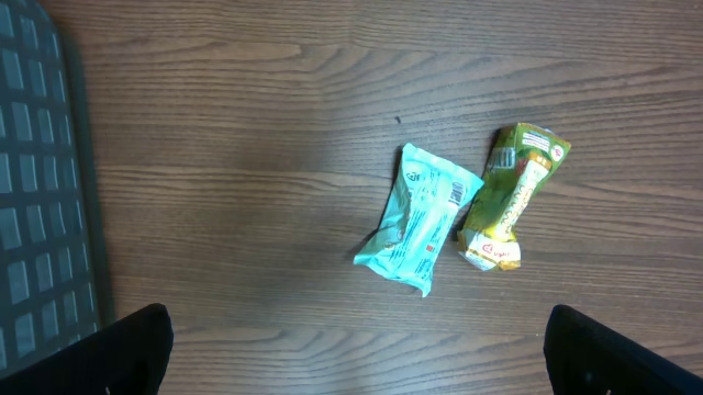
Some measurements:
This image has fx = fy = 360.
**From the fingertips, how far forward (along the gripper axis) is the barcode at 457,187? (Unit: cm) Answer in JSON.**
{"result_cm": 23.1}

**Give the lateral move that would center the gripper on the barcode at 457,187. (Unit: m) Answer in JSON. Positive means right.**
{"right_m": 0.097}

